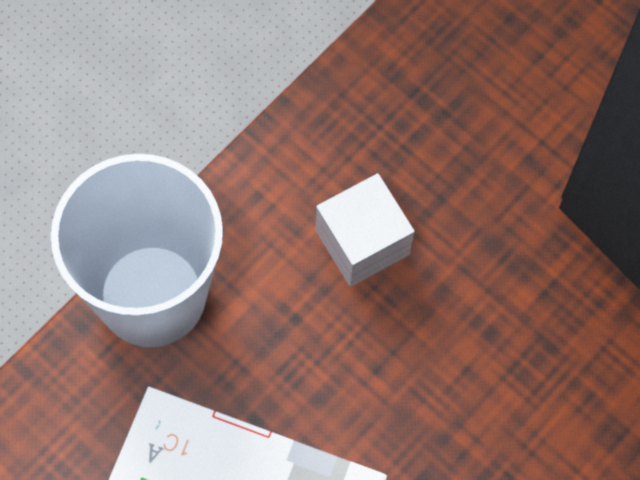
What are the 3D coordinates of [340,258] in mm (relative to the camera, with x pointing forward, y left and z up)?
(896, -11, -10)

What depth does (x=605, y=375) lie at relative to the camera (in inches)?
35.27

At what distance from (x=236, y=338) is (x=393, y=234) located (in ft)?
0.328

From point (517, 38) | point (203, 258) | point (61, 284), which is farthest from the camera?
point (61, 284)

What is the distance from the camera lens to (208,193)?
822 millimetres

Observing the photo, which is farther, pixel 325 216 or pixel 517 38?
pixel 517 38

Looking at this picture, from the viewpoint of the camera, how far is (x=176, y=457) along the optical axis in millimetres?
852

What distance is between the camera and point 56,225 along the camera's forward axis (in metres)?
0.815

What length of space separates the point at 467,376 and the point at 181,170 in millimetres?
191

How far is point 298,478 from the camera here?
84.9 centimetres

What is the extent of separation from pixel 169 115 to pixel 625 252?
108.8cm

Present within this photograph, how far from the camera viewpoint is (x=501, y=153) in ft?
3.075

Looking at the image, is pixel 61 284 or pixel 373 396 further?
pixel 61 284

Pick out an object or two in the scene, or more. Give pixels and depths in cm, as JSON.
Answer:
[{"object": "cup", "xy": [139, 246], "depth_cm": 90.7}]

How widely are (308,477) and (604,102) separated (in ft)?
0.770

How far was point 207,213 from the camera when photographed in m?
0.832

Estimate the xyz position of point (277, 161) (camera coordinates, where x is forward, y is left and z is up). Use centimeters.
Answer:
(93.3, 2.3, 4.3)

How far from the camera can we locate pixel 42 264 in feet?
6.097
